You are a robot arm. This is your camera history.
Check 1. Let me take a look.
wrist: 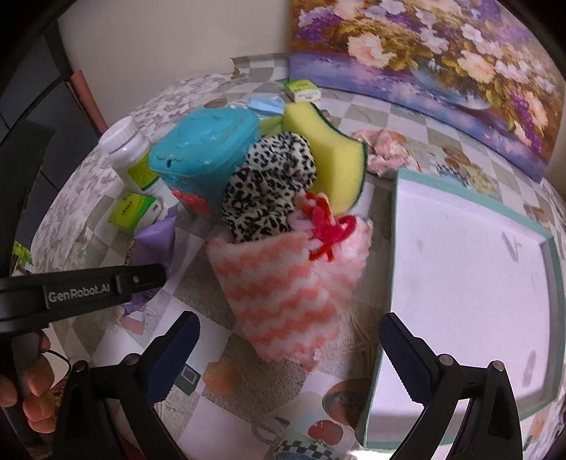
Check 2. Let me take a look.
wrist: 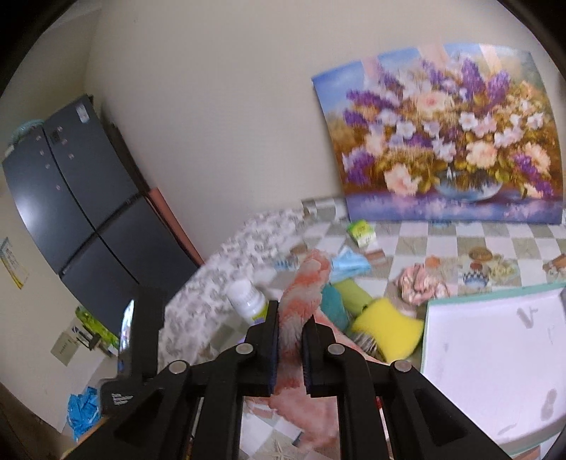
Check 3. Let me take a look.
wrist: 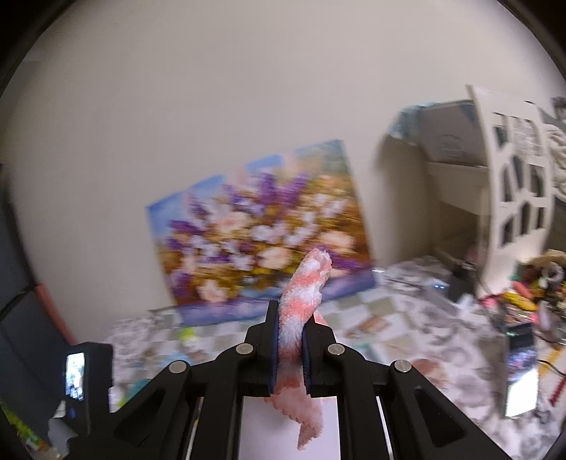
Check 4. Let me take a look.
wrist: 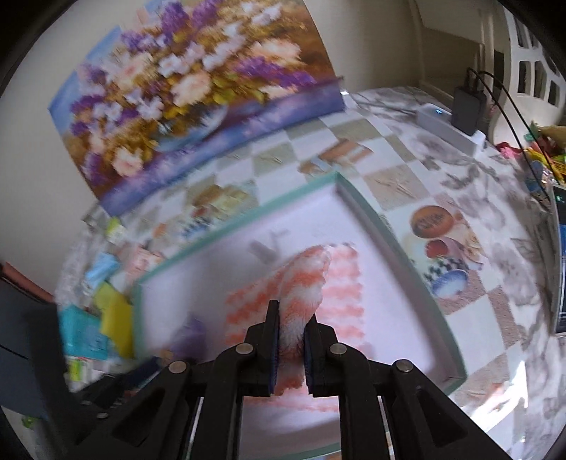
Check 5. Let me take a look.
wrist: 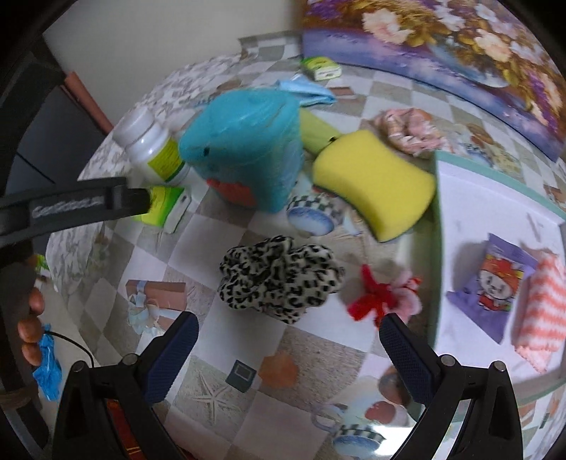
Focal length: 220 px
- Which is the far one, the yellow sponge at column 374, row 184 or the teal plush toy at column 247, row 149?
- the yellow sponge
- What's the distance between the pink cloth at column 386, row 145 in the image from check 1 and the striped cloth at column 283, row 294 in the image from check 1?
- 18.6 cm
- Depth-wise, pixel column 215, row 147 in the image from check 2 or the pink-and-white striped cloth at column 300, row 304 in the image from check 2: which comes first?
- the pink-and-white striped cloth at column 300, row 304 in the image from check 2
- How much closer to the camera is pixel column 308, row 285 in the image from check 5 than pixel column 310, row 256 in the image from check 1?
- 3.0 cm
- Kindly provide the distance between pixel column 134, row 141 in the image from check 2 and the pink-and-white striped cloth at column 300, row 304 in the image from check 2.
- 163.1 cm
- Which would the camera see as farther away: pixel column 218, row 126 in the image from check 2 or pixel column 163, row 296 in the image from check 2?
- pixel column 218, row 126 in the image from check 2
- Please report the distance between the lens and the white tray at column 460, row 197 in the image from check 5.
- 16.2 cm
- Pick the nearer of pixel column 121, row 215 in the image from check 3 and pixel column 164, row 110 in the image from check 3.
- pixel column 164, row 110 in the image from check 3
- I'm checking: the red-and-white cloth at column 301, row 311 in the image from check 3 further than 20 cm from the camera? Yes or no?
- no
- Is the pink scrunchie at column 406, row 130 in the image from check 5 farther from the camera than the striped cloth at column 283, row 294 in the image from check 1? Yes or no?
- yes
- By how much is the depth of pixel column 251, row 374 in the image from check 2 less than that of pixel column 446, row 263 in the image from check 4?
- 9.7 cm
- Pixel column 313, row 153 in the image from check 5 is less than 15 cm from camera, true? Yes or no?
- no
